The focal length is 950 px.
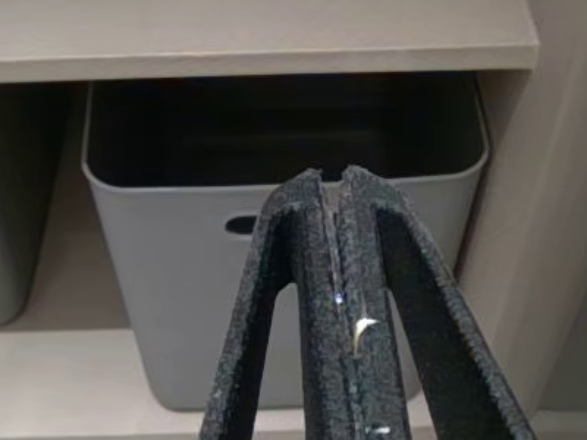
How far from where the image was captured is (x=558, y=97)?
0.493 metres

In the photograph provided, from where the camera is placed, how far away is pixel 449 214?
2.122ft

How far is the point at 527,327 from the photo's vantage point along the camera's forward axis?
0.638 m

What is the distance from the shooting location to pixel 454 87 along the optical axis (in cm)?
68.1

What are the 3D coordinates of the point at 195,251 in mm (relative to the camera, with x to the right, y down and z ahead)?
(-68, 22, 651)

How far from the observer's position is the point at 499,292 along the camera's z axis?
0.626 m

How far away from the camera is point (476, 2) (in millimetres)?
534

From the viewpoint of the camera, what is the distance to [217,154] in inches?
33.20

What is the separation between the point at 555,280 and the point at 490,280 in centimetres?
5.7

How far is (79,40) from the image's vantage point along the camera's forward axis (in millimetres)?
510

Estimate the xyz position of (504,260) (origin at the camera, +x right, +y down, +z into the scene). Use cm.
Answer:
(13.4, 2.6, 61.1)

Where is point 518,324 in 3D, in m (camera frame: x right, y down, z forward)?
(0.149, 0.070, 0.636)

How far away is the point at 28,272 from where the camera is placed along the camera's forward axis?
2.919 ft
